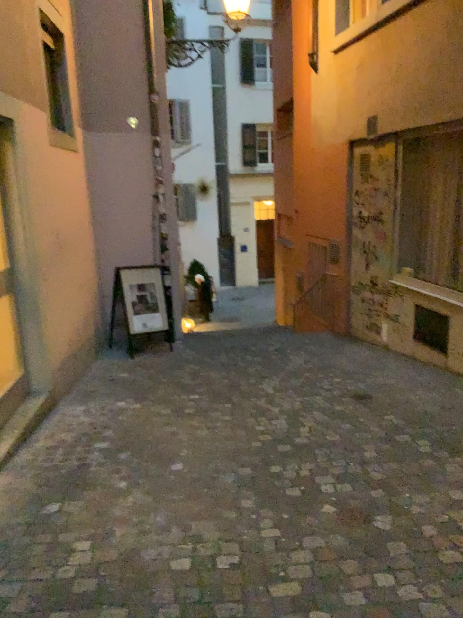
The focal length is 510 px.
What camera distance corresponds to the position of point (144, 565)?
227cm

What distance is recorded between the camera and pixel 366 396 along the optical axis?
4.51 metres

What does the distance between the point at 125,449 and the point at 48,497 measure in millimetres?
743

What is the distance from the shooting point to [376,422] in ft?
12.7

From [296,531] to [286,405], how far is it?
1.94m

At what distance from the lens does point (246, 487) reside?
2975mm

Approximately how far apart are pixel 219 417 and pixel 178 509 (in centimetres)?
149

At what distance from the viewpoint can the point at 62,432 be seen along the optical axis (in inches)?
156

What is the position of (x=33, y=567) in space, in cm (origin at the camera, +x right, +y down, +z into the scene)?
(-88, 118, 230)

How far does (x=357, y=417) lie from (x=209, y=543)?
1933 millimetres

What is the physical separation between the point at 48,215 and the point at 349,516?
346cm

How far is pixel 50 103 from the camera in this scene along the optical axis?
15.5ft

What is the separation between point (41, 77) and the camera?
4.49 m

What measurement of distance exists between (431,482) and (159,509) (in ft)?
4.97

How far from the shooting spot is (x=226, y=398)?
4691mm

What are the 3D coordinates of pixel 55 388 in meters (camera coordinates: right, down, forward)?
(-1.55, 0.77, 4.57)

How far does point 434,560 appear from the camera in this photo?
2188 millimetres

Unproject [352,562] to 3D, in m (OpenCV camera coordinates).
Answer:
(0.52, 1.12, 2.22)
